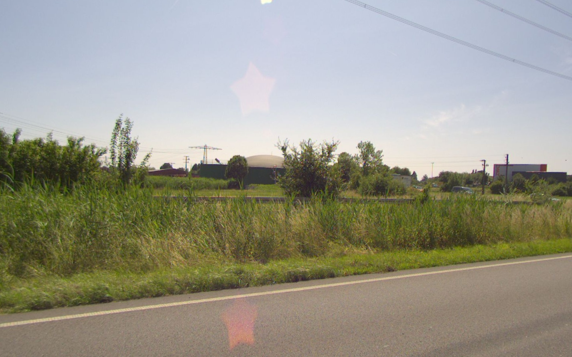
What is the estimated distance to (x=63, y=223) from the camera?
24.6 feet

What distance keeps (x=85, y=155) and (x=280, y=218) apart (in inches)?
350

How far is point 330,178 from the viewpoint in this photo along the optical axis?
20.9m

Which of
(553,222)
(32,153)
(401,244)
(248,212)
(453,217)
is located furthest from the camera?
(553,222)

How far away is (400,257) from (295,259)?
2.82 metres

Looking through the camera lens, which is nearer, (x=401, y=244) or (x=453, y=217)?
(x=401, y=244)

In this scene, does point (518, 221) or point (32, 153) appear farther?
point (518, 221)

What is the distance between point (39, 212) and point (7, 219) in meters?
0.77

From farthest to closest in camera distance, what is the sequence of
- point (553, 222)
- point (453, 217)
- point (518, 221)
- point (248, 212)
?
1. point (553, 222)
2. point (518, 221)
3. point (453, 217)
4. point (248, 212)

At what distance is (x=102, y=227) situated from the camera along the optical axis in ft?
25.1

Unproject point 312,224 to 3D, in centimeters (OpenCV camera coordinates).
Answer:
(69, 118, 1057)

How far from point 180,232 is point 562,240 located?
1206 cm

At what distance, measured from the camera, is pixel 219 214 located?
9.33m

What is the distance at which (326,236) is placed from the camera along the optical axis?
35.9 ft

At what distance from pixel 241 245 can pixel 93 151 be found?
984 cm

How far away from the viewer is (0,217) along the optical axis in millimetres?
7672

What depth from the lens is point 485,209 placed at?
15496 millimetres

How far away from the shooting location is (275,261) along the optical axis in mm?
8270

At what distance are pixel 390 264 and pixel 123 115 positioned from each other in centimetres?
1176

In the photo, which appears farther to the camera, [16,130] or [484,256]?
[16,130]

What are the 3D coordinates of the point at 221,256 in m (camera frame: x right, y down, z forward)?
(-1.45, 1.66, 8.67)

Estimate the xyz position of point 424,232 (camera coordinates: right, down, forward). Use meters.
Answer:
(4.12, 1.59, 12.05)

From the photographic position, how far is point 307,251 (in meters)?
9.80
